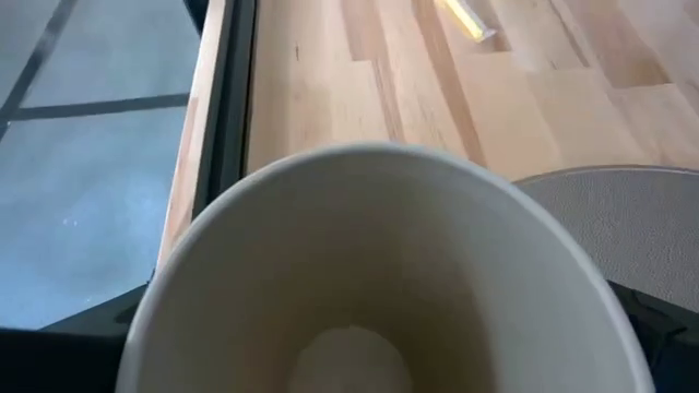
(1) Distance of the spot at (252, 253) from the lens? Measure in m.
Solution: 0.080 m
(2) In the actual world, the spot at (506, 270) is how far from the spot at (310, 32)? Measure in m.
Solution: 0.241 m
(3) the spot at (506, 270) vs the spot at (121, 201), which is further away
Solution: the spot at (121, 201)
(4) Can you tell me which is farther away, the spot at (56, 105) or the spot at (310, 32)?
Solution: the spot at (56, 105)
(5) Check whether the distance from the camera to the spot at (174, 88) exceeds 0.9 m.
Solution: yes
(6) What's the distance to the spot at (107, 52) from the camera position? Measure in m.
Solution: 1.519 m
